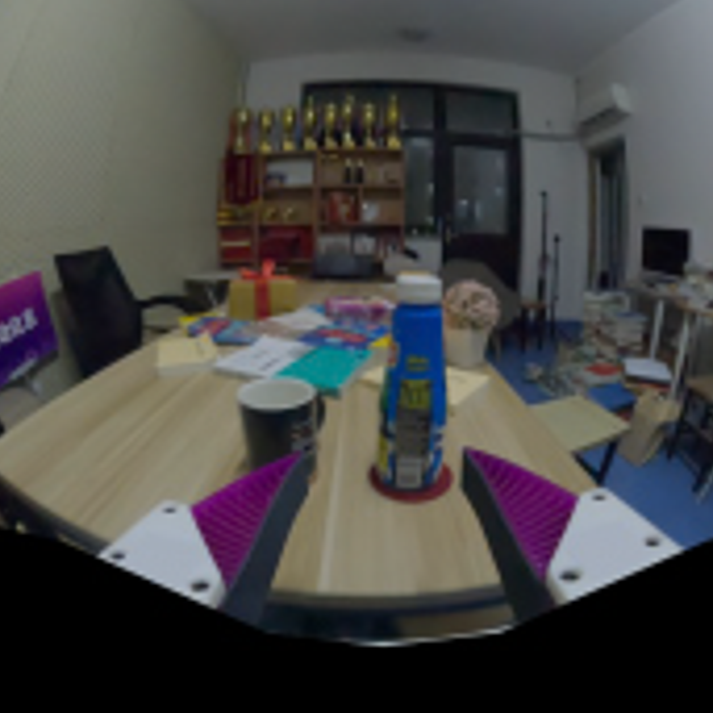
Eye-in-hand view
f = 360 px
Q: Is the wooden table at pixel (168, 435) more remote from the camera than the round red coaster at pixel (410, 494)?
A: Yes
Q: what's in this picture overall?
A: A two-fingered gripper faces a wooden table with a mug, a bottle, papers and a gift box, in a room with trophies on a shelf and piles of books on the floor.
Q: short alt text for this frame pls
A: Gripper over a cluttered office table
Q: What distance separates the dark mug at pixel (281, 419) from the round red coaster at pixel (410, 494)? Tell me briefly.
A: About 15.0 centimeters.
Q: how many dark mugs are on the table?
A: There is one dark mug on the table.
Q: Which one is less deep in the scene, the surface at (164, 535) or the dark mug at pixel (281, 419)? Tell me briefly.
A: Closer: the surface at (164, 535)
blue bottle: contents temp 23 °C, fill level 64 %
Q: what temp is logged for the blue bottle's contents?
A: The blue bottle's contents are logged at 23 °C.
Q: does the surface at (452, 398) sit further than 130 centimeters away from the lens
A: No
